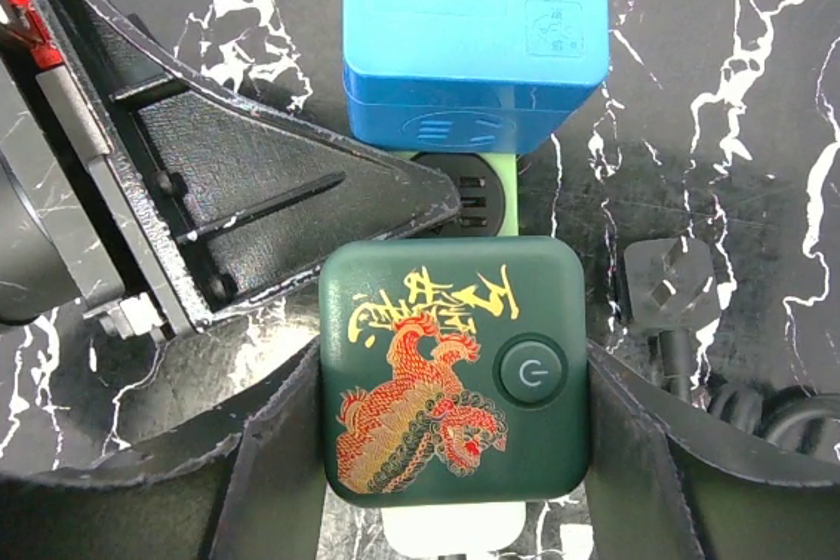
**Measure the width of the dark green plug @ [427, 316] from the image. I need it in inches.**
2.2 inches

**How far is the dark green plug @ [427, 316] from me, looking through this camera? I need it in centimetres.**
11.7 centimetres

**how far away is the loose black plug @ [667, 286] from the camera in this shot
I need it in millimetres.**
222 millimetres

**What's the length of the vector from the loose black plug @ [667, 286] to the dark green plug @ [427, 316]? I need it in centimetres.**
13.5 centimetres

